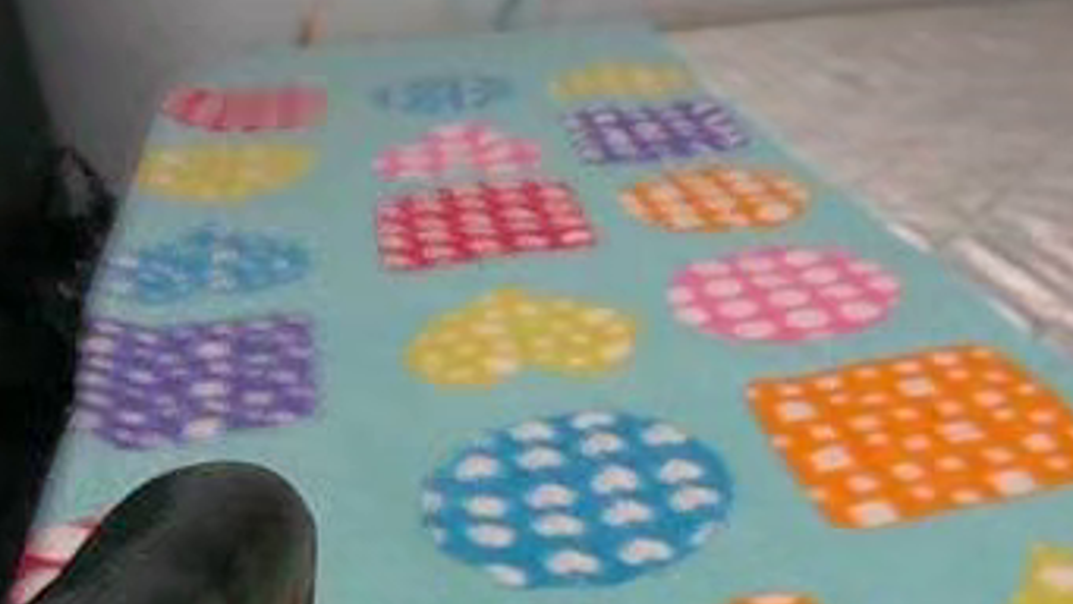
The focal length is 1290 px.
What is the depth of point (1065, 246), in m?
0.769
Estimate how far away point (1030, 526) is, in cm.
50.3
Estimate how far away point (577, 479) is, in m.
0.558
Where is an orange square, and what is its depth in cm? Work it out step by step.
Position in the image: (948, 429)
Endpoints: (783, 460), (1068, 408)
Span in the image = sqrt((1068 - 783)^2 + (460 - 408)^2) = 290 px
Real span ≈ 13.7 cm
Distance from the camera = focal length * real span / span in the image = 1290 * 13.7 / 290 = 60.9 cm
